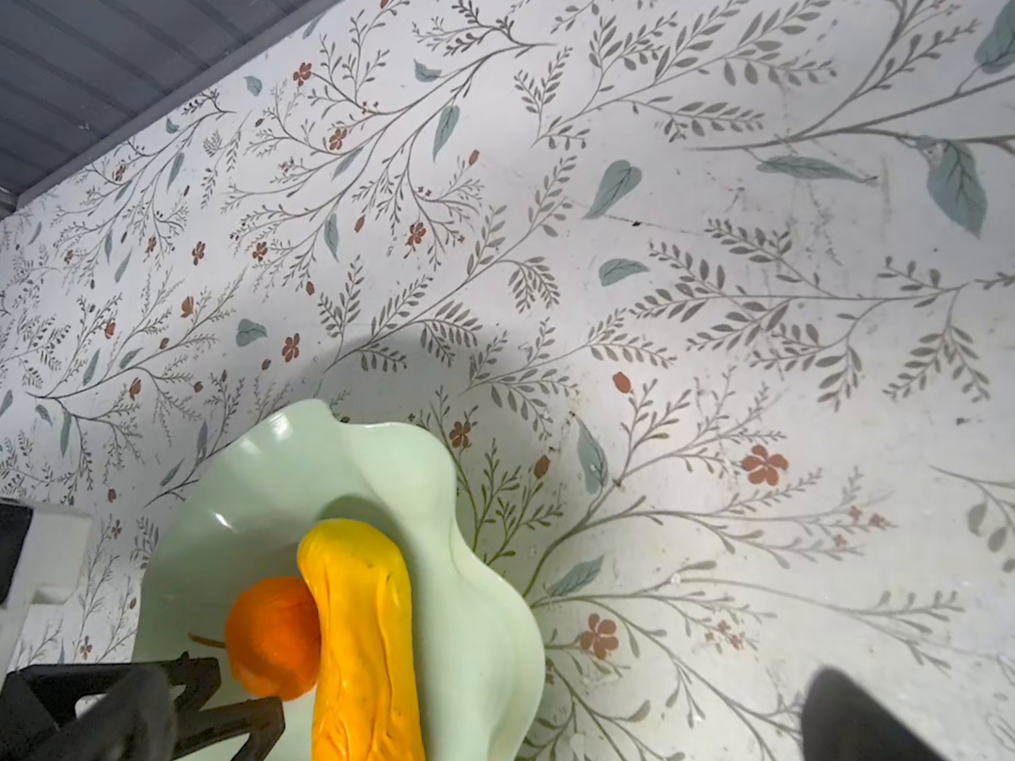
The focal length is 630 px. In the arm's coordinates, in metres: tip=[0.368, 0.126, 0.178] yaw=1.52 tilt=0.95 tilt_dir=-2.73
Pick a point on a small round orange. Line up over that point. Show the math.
Small round orange: pixel (272, 636)
Going straight down, the gripper lands at: (731, 636)
Gap right in the image: about -0.188 m
Gap up in the image: about -0.001 m
Image right, in the arm's axes = (cos(yaw), sin(yaw)) = (cos(1.52), sin(1.52)) = (0.051, 0.999)
Image up, in the arm's axes = (-sin(yaw), cos(yaw)) = (-0.999, 0.051)
Move = gap right * image right + gap up * image up = -0.188 * (0.051, 0.999) + (-0.001) * (-0.999, 0.051) = (-0.009, -0.188) m
Goal = tip + move = (0.368, 0.126) + (-0.009, -0.188) = (0.359, -0.062) m
Length of the move = sqrt((-0.009)^2 + (-0.188)^2) = 0.188 m
Lined up before moving (within 0.02 m)? 0.188 >= 0.02, so no
